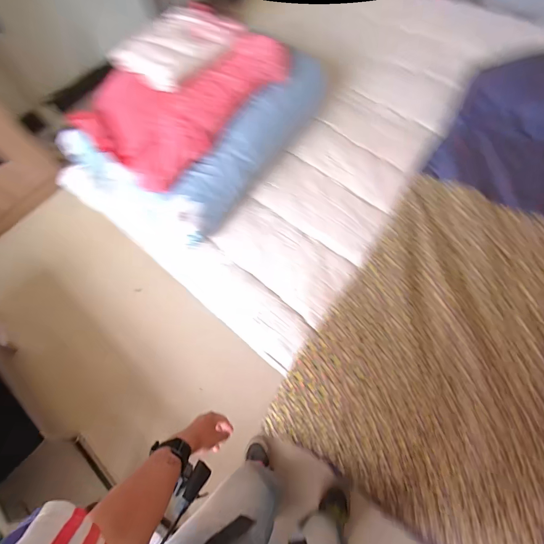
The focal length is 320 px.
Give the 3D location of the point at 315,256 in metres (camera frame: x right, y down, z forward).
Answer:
(0.135, -0.049, 1.003)

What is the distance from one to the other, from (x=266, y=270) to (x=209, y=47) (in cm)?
73.0

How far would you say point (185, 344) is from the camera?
1504 millimetres

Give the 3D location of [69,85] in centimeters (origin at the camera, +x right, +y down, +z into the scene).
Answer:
(-129.1, -119.4, 206.3)

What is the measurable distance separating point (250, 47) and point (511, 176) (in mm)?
924

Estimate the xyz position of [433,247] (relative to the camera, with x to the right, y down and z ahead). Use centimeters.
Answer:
(45.8, -6.9, 91.6)

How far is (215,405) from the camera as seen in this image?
142.6 cm

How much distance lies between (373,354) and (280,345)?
0.857 feet

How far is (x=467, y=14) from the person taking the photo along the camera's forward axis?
1470 millimetres

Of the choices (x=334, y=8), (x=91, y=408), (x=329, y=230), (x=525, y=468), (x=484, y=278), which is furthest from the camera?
(x=334, y=8)

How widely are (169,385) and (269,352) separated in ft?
2.336

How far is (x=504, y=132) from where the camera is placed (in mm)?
1119

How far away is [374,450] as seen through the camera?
0.750 meters

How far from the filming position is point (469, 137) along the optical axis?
1.105m

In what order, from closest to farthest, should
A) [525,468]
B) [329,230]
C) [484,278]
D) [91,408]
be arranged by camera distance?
[525,468] < [484,278] < [329,230] < [91,408]

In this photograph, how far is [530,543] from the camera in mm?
637

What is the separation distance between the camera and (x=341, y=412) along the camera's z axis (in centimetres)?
78.0

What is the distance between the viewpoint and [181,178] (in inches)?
37.38

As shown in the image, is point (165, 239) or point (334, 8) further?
point (334, 8)

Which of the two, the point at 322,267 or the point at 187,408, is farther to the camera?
the point at 187,408

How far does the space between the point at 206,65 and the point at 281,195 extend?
1.497 feet

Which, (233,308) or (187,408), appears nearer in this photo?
(233,308)

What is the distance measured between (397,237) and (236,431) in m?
1.052
